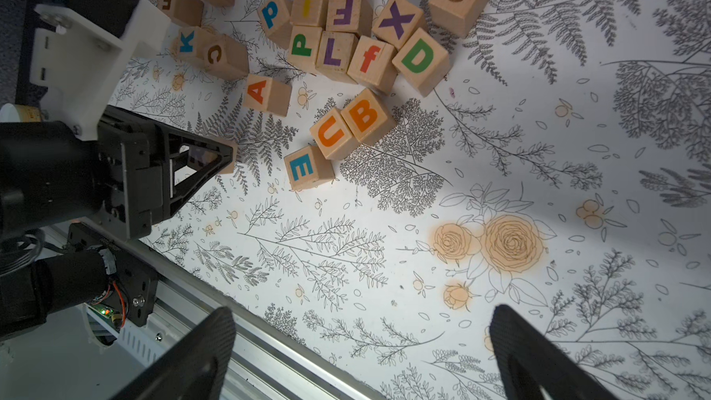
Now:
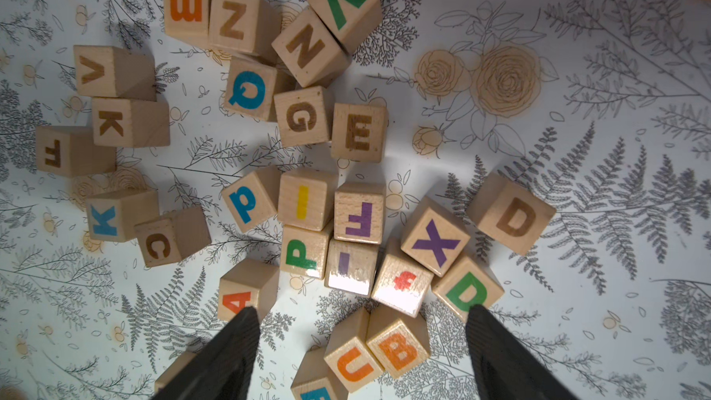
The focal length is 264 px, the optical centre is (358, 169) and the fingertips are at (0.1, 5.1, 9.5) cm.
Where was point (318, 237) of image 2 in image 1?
[314, 30]
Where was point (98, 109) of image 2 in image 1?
out of view
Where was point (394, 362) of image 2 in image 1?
[359, 124]
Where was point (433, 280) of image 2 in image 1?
[393, 52]
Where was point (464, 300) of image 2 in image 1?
[415, 63]
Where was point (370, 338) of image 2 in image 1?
[344, 108]
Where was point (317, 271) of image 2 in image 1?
[311, 57]
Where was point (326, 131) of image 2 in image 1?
out of view
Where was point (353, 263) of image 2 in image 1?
[336, 45]
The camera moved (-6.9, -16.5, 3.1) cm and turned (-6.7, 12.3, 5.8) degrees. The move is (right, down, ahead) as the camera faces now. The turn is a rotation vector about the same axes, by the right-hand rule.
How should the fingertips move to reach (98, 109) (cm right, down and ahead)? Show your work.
In image 1: out of view, so can't triangulate
Estimated depth ≈ 17.2 cm
Right of the camera ≈ -17.1 cm
Down from the camera ≈ -3.7 cm
From the fingertips = (right, down, depth) − fingertips = (-17.1, -3.7, 17.2) − (0.1, 5.1, 9.5) = (-17.2, -8.8, 7.7) cm
Would the fingertips close on that exact spot? no
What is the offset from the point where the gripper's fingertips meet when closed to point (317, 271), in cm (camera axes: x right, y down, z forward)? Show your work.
In image 1: (311, 57)
Lens distortion: small
With the camera's turn undone = (311, 57) rotated by (6.7, -12.3, -5.8) degrees = (230, 18)
Disparity in y = 18 − 271 = -253 px
Pixels from centre = 18 − 169 = -151 px
Depth = (focal length × move down − pixels from centre × move ahead) ÷ disparity = (264 × (-16.5) − (-151) × 3.1) ÷ (-253) = (-4356 − (-468.1)) ÷ (-253) = -3887.9 ÷ (-253) = 15.4 cm
Right of the camera ≈ -2.4 cm
Down from the camera ≈ 5.5 cm
From the fingertips = (right, down, depth) − fingertips = (-2.4, 5.5, 15.4) − (0.1, 5.1, 9.5) = (-2.5, 0.4, 5.9) cm
Would the fingertips close on that exact spot? no
